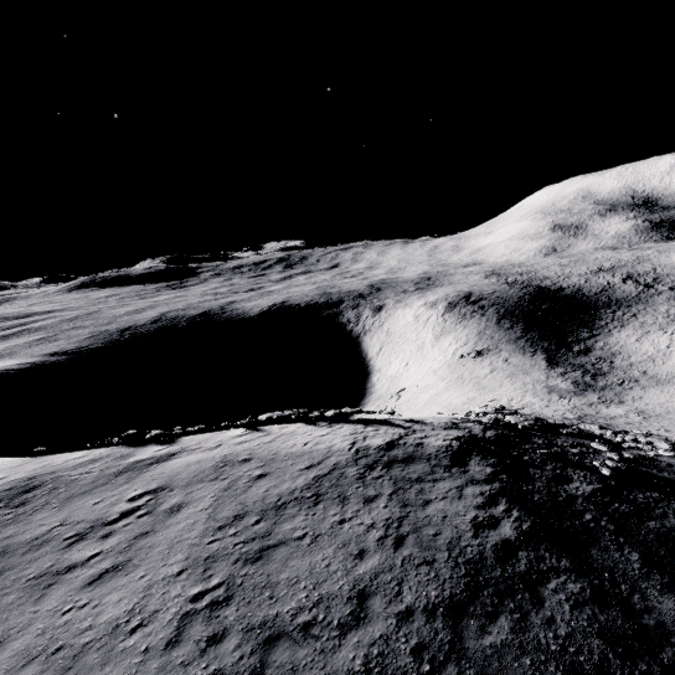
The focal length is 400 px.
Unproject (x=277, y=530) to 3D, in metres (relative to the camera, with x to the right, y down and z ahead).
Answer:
(-1.80, 5.78, 12.01)

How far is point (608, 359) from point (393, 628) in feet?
197

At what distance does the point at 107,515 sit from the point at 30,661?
5109 millimetres

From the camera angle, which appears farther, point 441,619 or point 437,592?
point 437,592

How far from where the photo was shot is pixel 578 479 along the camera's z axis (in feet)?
52.3

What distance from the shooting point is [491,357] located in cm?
6235

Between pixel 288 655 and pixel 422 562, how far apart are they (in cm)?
400

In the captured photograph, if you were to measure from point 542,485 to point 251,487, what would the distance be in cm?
1076

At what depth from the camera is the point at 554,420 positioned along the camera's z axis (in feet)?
99.9

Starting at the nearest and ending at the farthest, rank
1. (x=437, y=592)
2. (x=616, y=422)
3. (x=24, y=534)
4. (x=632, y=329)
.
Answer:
(x=437, y=592), (x=24, y=534), (x=616, y=422), (x=632, y=329)

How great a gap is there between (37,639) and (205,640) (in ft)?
12.8

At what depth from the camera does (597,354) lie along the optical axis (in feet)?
190

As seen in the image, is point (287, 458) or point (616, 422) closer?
point (287, 458)

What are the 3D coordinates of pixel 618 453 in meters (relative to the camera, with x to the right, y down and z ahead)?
(13.87, 5.75, 19.91)

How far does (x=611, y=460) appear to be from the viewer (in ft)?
60.4

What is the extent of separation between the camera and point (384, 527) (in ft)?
39.1

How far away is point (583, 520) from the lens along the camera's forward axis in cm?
1285

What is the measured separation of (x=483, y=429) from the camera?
2134cm

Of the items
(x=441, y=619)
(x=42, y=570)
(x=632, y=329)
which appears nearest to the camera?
(x=441, y=619)

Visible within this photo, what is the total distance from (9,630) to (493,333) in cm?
6879

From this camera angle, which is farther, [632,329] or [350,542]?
[632,329]

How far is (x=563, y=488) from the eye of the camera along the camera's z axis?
49.4ft

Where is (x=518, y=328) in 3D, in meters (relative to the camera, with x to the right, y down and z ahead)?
(30.93, -1.51, 68.35)
